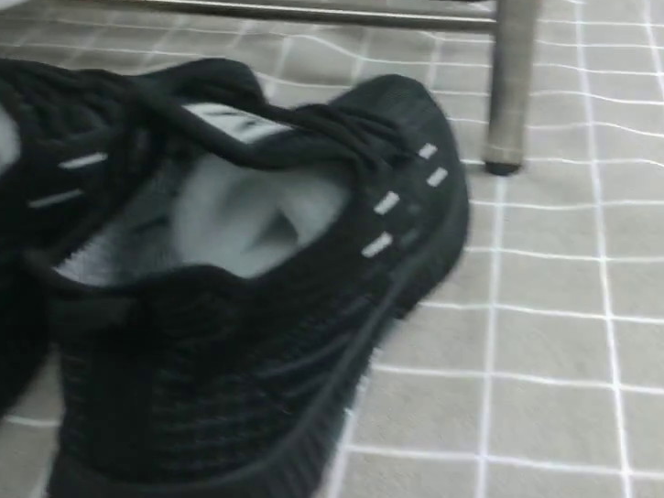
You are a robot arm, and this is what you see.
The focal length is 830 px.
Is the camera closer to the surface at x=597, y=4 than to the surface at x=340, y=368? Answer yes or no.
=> No.
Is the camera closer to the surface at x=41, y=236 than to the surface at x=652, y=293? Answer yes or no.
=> Yes.
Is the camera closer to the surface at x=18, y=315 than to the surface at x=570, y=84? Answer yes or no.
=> Yes.
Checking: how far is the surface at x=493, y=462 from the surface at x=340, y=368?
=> ~6.6 cm.
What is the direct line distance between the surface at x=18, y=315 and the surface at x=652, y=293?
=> ~24.9 cm.
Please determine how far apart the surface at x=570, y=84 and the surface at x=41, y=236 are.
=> ~33.2 cm.
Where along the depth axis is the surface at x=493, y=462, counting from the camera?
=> ~28.4 cm.
